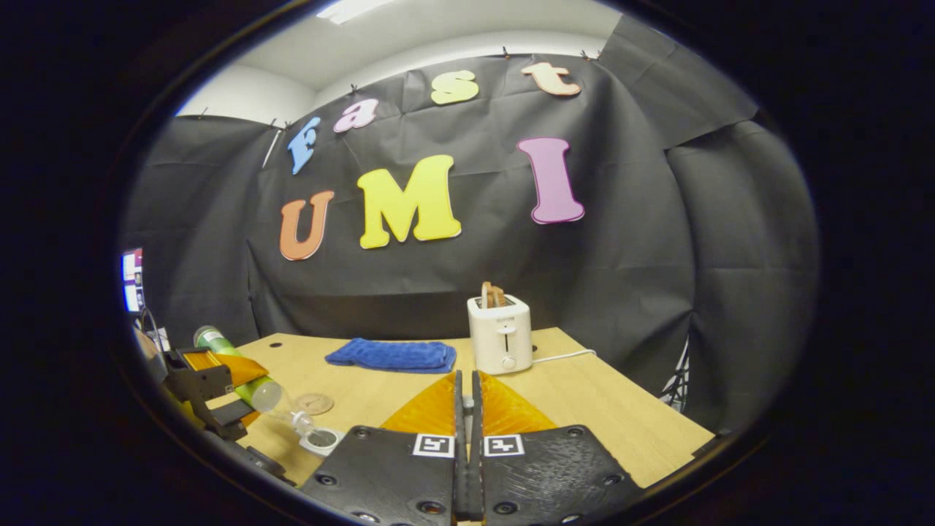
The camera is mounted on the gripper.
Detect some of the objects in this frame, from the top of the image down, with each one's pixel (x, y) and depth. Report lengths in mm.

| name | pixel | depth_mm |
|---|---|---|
| yellow letter M | [426, 191] | 687 |
| purple letter I | [556, 201] | 588 |
| orange letter U | [291, 249] | 736 |
| white toaster | [500, 337] | 434 |
| blue towel | [421, 357] | 530 |
| round wooden coaster | [314, 404] | 302 |

